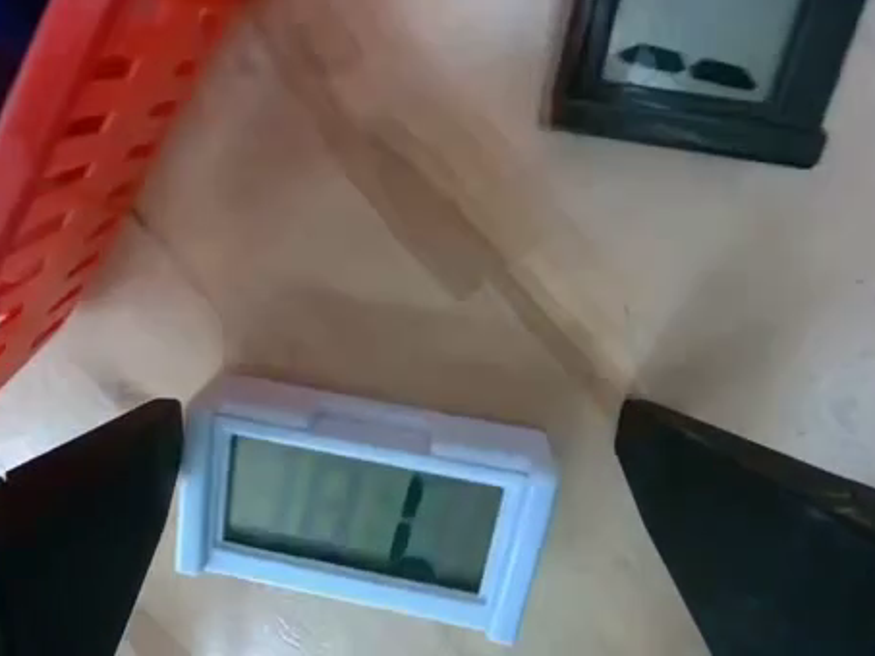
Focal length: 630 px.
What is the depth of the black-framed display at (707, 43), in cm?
7.7
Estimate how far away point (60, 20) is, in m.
0.05
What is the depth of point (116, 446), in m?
0.08
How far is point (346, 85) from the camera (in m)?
0.10
